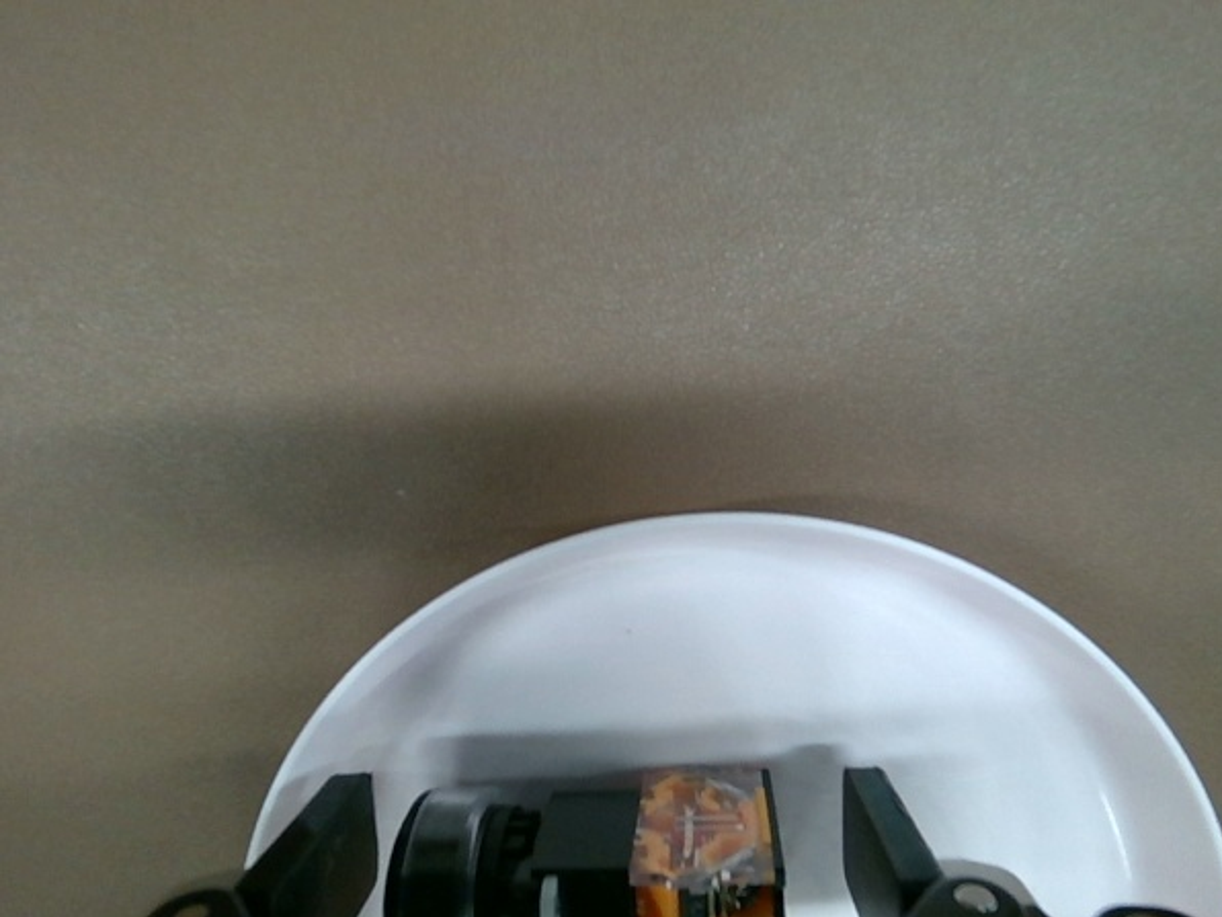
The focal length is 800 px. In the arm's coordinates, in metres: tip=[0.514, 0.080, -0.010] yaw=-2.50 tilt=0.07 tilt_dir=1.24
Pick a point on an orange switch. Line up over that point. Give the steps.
Orange switch: at (657, 883)
Spot straight below the gripper: (608, 784)
Offset right in the picture ≈ 0.012 m
Offset up in the picture ≈ 0.003 m
Picture right, in the arm's axes = (cos(yaw), sin(yaw)) = (cos(-2.50), sin(-2.50)) = (-0.801, -0.598)
Picture up, in the arm's axes = (-sin(yaw), cos(yaw)) = (0.598, -0.801)
Move = offset right × picture right + offset up × picture up = 0.012 × (-0.801, -0.598) + 0.003 × (0.598, -0.801) = (-0.008, -0.010) m
Target = tip + move = (0.514, 0.080) + (-0.008, -0.010) = (0.506, 0.070) m
Distance to move = √((-0.008)² + (-0.010)²) = 0.013 m
Lined up already (within 0.02 m)? 0.013 < 0.02, so yes
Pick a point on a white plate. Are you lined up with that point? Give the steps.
White plate: at (780, 634)
Spot straight below the gripper: (608, 784)
Offset right in the picture ≈ 0.035 m
Offset up in the picture ≈ 0.035 m
Picture right, in the arm's axes = (cos(yaw), sin(yaw)) = (cos(-2.50), sin(-2.50)) = (-0.801, -0.598)
Picture up, in the arm's axes = (-sin(yaw), cos(yaw)) = (0.598, -0.801)
Move = offset right × picture right + offset up × picture up = 0.035 × (-0.801, -0.598) + 0.035 × (0.598, -0.801) = (-0.007, -0.049) m
Target = tip + move = (0.514, 0.080) + (-0.007, -0.049) = (0.507, 0.031) m
Distance to move = √((-0.007)² + (-0.049)²) = 0.049 m
Lined up (within 0.02 m)? 0.049 ≥ 0.02, so no
